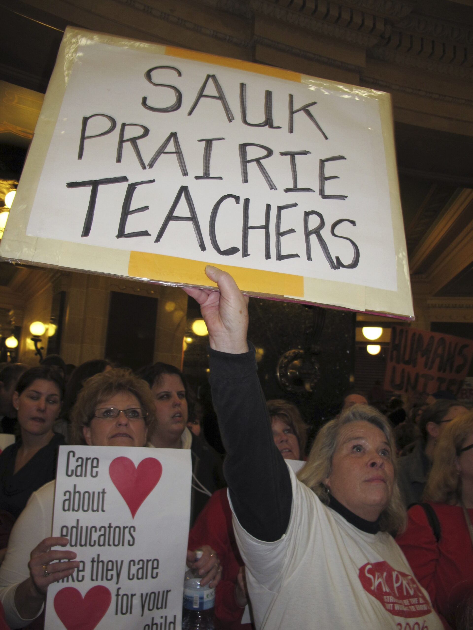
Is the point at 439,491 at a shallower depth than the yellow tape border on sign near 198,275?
no
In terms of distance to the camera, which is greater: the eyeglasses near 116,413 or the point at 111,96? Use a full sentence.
When the eyeglasses near 116,413 and the point at 111,96 are compared by camera distance, the farther is the eyeglasses near 116,413.
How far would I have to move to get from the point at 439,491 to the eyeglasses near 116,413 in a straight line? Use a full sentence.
The direct distance between the point at 439,491 and the eyeglasses near 116,413 works out to 0.93m.
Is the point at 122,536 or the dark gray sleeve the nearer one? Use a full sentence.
Between the point at 122,536 and the dark gray sleeve, the one more in the foreground is the dark gray sleeve.
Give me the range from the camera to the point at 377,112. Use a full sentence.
The point at 377,112 has a depth from the camera of 1.34m.
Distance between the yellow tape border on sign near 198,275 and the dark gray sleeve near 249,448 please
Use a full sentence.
In the real scene, the yellow tape border on sign near 198,275 and the dark gray sleeve near 249,448 are separated by 0.32m, point to point.
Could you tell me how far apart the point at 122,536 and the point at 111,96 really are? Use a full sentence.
The point at 122,536 and the point at 111,96 are 0.90m apart.
